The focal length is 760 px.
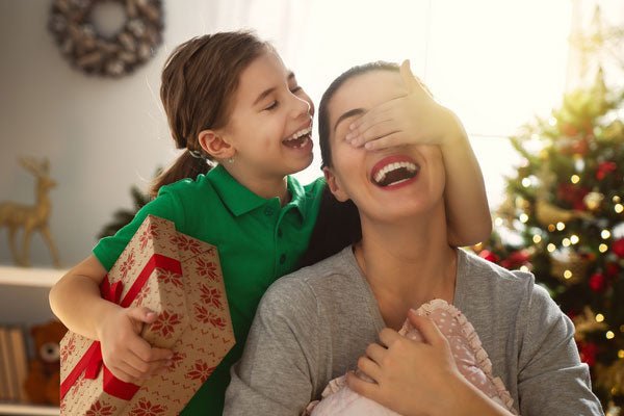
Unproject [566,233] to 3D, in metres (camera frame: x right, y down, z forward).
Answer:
(0.99, 0.10, 2.95)

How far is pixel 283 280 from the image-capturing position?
1.32 metres

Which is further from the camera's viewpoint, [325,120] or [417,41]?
[417,41]

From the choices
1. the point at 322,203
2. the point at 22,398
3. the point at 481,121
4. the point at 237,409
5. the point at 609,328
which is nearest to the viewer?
the point at 237,409

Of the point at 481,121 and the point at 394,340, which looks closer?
the point at 394,340

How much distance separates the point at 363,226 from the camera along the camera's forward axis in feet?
4.67

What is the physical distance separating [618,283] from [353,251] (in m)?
1.71

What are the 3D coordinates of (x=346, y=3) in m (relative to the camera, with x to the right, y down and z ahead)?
(0.20, -1.15, 4.26)

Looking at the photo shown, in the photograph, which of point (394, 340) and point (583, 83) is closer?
point (394, 340)

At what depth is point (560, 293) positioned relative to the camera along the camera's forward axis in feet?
9.52

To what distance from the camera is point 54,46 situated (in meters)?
4.16

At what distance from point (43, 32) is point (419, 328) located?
3522 millimetres

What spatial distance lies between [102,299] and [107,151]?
9.86 ft

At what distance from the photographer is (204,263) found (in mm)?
1330

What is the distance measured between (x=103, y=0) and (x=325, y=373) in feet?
11.3

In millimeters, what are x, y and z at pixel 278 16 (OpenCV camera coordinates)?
(-191, -1082, 4262)

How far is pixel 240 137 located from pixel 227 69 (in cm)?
16

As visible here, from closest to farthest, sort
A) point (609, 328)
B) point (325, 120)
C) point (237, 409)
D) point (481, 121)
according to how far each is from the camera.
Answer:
1. point (237, 409)
2. point (325, 120)
3. point (609, 328)
4. point (481, 121)

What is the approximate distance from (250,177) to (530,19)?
10.5 ft

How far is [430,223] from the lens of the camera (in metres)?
1.41

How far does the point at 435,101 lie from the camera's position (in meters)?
1.42

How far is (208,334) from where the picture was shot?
1.17 meters

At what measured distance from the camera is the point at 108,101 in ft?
13.8
